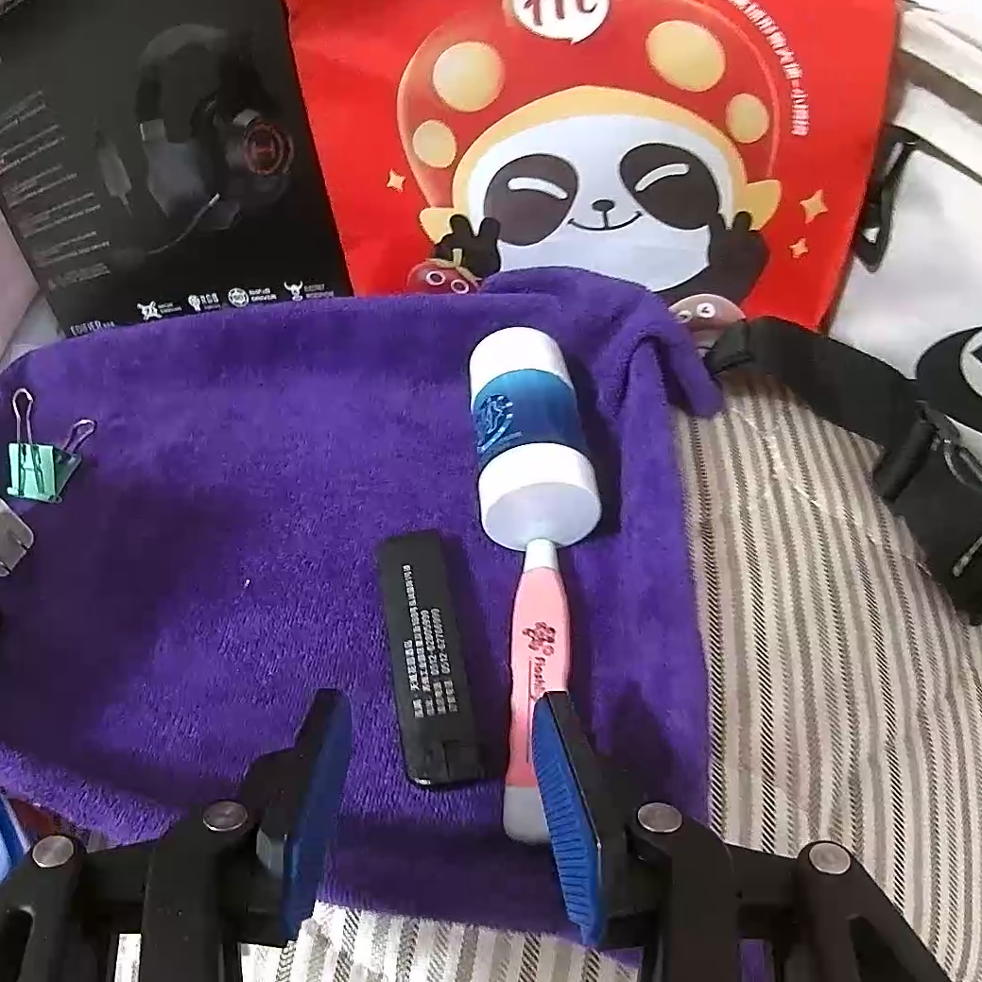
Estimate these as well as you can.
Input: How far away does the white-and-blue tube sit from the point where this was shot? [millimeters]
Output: About 165mm
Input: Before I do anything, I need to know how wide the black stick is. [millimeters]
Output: About 20mm
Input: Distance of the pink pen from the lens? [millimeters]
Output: About 152mm
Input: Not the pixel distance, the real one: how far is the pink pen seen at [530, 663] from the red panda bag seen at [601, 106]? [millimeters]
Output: About 193mm
